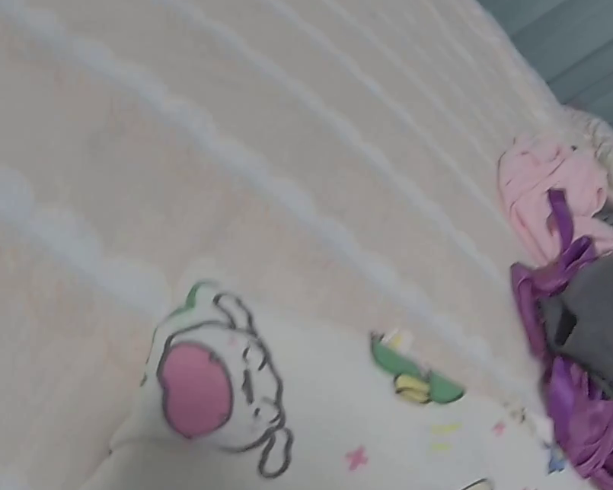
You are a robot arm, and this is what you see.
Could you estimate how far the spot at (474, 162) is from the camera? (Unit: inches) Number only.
13.9
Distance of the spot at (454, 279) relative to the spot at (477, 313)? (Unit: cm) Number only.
2.8
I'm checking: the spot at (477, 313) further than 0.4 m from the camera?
no
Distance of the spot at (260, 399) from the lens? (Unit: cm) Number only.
10.7
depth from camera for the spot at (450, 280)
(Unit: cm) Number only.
23.9
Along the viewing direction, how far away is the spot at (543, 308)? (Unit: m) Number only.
0.262
